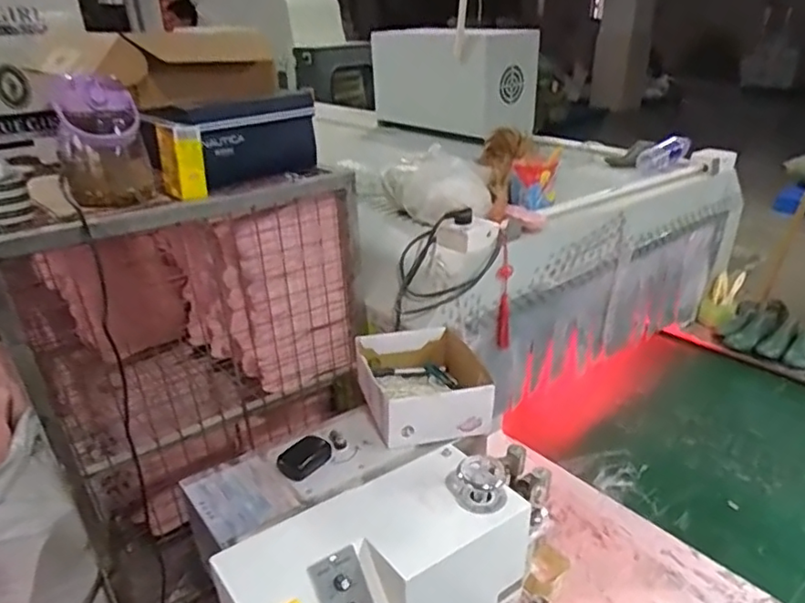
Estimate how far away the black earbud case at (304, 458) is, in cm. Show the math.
Edge pixels: (282, 474), (328, 441)
True size ≈ 8.4 cm
Size in pixels = √((328 − 282)² + (474 − 441)²) = 57 px
Focal length ≈ 600 px
Distance = focal length × true size ÷ size in pixels = 600 × 8.4 ÷ 57 = 88.4 cm
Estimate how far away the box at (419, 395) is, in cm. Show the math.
Edge pixels: (359, 387), (495, 388)
True size ≈ 22.7 cm
Size in pixels = √((495 − 359)² + (388 − 387)²) = 136 px
Distance = focal length × true size ÷ size in pixels = 600 × 22.7 ÷ 136 = 100.1 cm
